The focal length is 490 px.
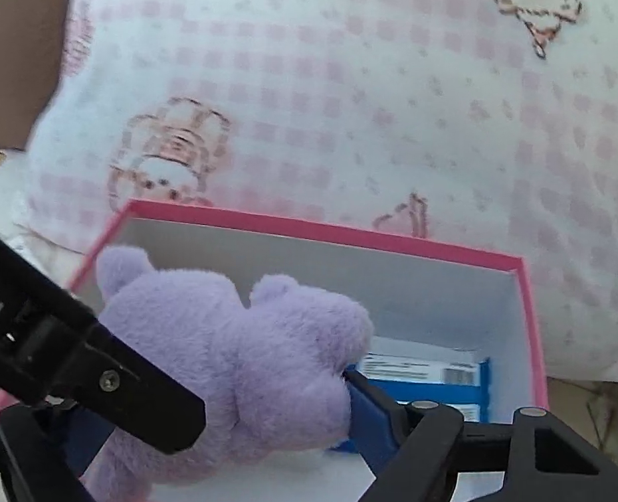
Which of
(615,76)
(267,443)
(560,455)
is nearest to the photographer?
(560,455)

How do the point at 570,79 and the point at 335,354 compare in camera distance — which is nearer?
the point at 335,354

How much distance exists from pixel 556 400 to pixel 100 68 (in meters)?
0.698

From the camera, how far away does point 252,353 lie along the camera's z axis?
5.02 inches

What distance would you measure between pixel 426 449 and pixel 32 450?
0.068 metres

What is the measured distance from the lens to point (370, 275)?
35.2 cm

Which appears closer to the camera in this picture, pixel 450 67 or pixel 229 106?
pixel 450 67

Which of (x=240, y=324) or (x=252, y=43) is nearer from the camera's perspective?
(x=240, y=324)

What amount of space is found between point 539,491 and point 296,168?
35.0 centimetres

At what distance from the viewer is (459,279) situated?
338mm

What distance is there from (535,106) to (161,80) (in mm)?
310

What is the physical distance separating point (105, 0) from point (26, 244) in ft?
0.842

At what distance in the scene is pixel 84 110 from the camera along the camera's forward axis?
0.420m

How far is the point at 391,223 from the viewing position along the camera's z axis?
377 mm

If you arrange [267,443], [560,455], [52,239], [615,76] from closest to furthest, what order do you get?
[560,455], [267,443], [615,76], [52,239]

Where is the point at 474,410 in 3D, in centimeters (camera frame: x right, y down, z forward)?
(11.8, 10.8, 32.0)

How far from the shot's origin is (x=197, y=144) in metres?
0.399

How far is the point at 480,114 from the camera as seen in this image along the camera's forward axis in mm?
358

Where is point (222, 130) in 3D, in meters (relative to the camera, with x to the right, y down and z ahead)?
(-0.069, -0.100, 0.398)

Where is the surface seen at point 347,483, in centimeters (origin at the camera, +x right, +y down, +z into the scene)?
(3.0, 15.3, 30.4)

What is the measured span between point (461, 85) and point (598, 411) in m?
0.536

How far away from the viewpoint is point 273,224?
1.102 feet

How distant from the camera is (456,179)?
371 mm
